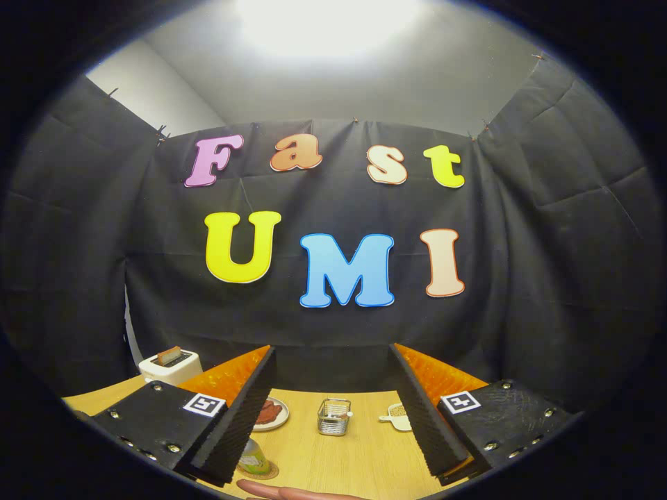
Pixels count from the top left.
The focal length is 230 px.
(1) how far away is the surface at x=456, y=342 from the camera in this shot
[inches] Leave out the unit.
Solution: 29
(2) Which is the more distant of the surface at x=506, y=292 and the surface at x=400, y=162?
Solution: surface at x=400, y=162
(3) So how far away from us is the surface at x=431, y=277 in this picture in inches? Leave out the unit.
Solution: 31
